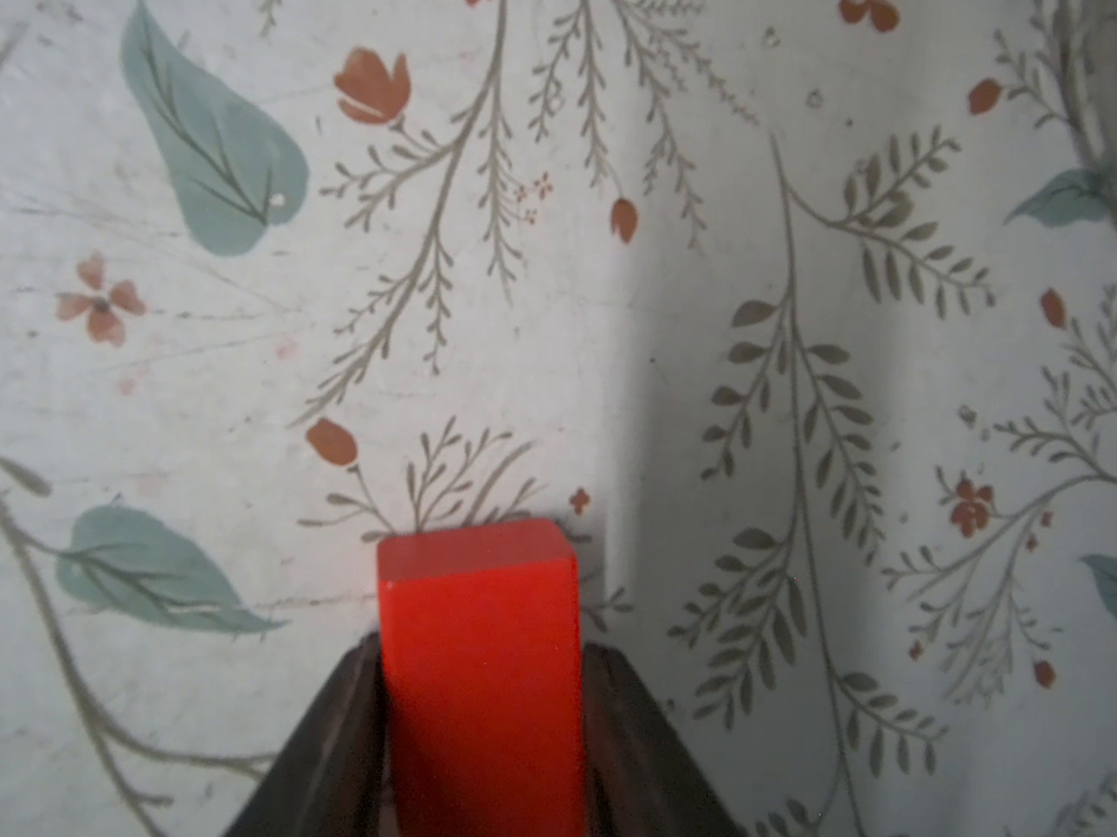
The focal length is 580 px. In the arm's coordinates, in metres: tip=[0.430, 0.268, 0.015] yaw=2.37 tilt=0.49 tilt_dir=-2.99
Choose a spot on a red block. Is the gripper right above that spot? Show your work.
Red block: pixel (479, 702)
Going straight down, the gripper lands at: (494, 679)
Offset right in the picture ~ -0.006 m
Offset up in the picture ~ 0.004 m
Picture right, in the arm's axes = (cos(yaw), sin(yaw)) = (cos(2.37), sin(2.37)) = (-0.717, 0.697)
Picture up, in the arm's axes = (-sin(yaw), cos(yaw)) = (-0.697, -0.717)
Move = offset right * picture right + offset up * picture up = -0.006 * (-0.717, 0.697) + 0.004 * (-0.697, -0.717) = (0.002, -0.007) m
Goal = tip + move = (0.430, 0.268) + (0.002, -0.007) = (0.432, 0.261) m
Distance to move = sqrt(0.002**2 + (-0.007)**2) = 0.007 m
Lined up (within 0.02 m)? 0.007 < 0.02, so yes
